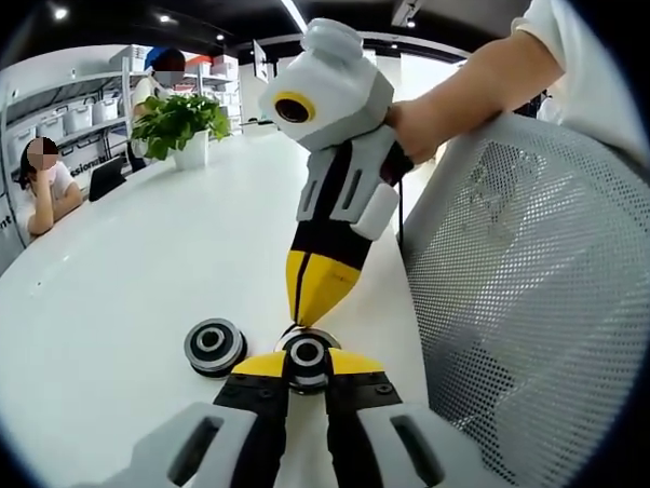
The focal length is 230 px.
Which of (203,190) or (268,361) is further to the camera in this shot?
(203,190)

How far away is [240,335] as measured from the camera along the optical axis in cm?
13.5

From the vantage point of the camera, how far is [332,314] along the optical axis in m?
0.17

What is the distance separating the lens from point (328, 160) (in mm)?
162

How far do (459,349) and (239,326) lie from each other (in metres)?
0.17

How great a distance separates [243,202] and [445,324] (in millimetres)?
346

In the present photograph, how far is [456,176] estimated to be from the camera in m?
0.21

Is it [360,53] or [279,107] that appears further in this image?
[279,107]

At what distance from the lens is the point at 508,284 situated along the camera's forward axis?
123 millimetres

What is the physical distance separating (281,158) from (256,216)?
1.389 ft

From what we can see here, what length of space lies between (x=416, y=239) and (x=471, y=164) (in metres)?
0.11

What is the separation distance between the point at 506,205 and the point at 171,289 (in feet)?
1.04

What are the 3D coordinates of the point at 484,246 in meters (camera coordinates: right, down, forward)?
(0.132, 0.002, 0.156)

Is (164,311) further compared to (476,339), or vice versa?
(164,311)

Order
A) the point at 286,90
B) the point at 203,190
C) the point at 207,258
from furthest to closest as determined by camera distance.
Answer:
the point at 203,190
the point at 207,258
the point at 286,90

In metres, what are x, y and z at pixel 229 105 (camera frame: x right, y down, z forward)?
(-1.858, -2.768, 3.619)

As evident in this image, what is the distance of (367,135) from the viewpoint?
0.437ft

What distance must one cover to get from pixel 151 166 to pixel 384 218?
51.96 inches

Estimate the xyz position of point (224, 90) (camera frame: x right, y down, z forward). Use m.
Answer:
(-2.002, -3.141, 3.509)

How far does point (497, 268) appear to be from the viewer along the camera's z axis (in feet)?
0.45

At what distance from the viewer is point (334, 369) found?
0.09 meters

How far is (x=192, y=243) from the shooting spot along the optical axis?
0.26 meters

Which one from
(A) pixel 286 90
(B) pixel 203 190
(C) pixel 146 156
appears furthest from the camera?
(C) pixel 146 156
